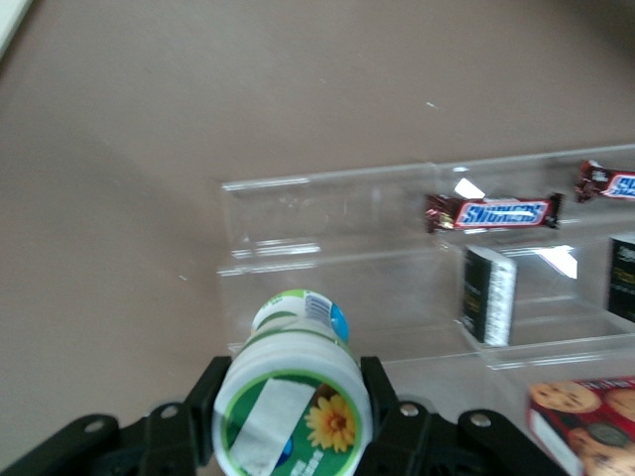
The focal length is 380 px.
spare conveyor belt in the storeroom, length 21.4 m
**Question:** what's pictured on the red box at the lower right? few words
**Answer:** cookies with dark chips

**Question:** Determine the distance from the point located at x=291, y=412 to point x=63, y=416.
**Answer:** Roughly 50.9 cm.

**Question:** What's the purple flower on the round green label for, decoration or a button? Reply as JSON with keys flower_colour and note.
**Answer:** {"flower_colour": "yellow-orange", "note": "the flower isn't purple; it's a printed picture on the label, not a button"}

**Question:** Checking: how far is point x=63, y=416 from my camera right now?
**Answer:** 48.0 cm or so.

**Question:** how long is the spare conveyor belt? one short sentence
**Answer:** The spare conveyor belt is 21.4 m long.

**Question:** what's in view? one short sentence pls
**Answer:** A white container between black gripper fingers, a clear plastic tray, two Snickers bars, two small dark boxes and a red box with cookies on it.

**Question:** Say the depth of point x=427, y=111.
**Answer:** Roughly 42.9 cm from the viewpoint.

